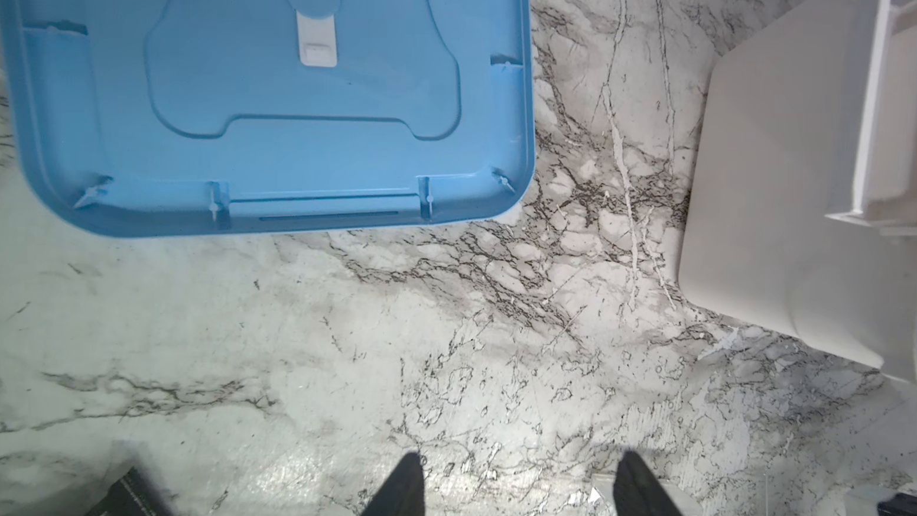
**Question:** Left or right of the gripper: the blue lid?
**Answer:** Pretty sure it's left.

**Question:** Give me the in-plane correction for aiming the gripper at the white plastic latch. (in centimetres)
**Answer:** The move is 10.7 cm left and 9.2 cm up.

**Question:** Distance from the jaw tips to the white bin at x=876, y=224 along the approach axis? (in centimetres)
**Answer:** Estimated 9.3 cm.

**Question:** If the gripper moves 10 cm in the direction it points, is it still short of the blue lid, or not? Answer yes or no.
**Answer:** Yes.

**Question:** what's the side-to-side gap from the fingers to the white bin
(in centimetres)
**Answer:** Something like 15.6 cm right.

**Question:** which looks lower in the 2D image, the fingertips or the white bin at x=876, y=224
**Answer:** The fingertips are lower in the 2D image.

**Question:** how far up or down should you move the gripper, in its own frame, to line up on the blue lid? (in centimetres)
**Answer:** Nudge it 8.3 cm up.

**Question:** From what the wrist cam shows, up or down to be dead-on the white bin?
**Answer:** The answer is up.

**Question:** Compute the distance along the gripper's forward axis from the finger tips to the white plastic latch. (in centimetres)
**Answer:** The white plastic latch is 18.7 cm ahead.

